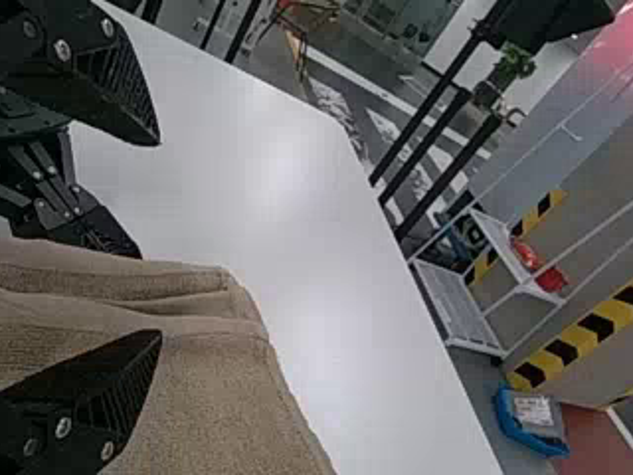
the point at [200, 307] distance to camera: 31 centimeters
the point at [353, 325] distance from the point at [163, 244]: 19 centimeters
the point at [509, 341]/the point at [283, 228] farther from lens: the point at [509, 341]
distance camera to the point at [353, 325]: 42 centimeters
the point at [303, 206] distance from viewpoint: 54 centimeters
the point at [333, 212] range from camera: 57 centimeters
